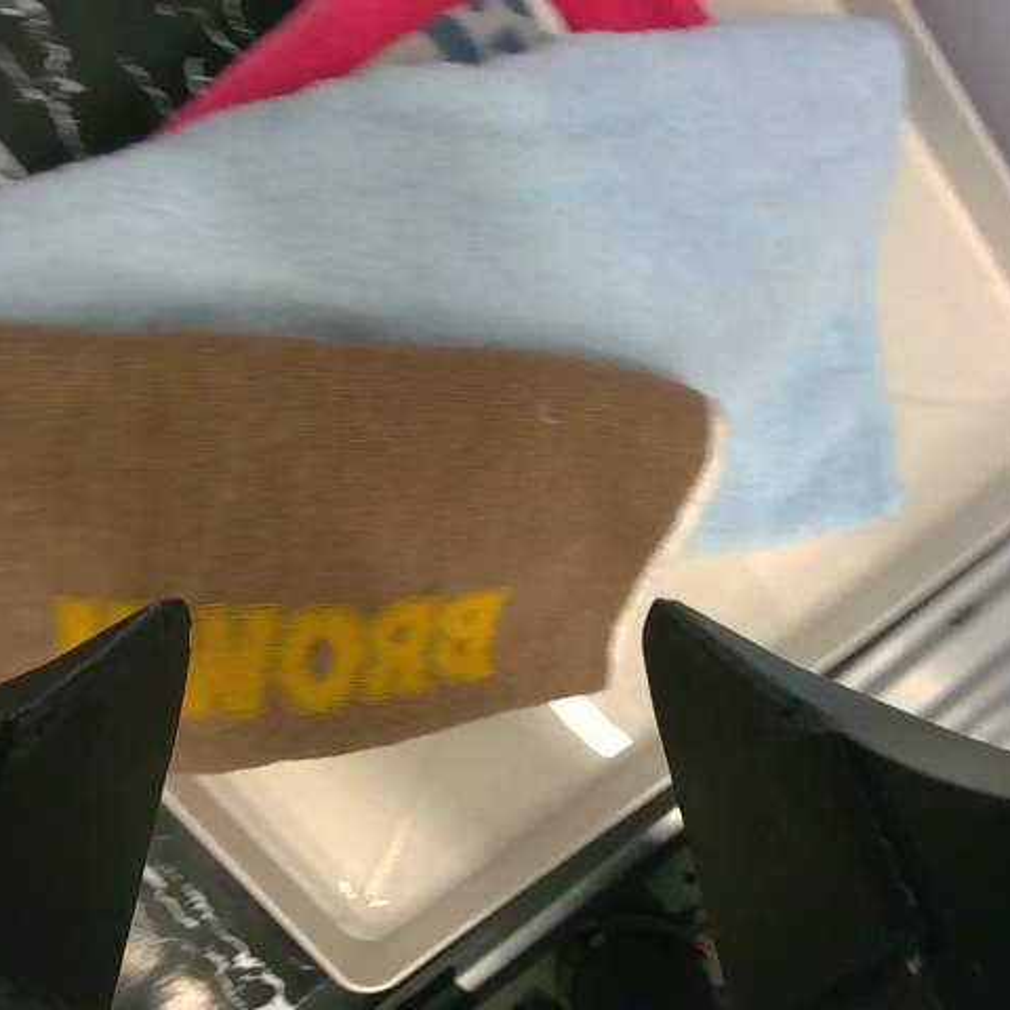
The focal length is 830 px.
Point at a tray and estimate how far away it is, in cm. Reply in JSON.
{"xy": [985, 358], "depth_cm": 31.7}
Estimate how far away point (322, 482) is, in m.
0.234
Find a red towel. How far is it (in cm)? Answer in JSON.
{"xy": [301, 43], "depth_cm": 24.9}
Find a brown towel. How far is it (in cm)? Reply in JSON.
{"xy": [272, 508], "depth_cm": 23.4}
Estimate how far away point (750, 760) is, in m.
0.103
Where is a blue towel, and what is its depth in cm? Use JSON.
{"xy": [628, 234], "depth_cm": 24.7}
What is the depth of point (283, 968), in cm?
38.1
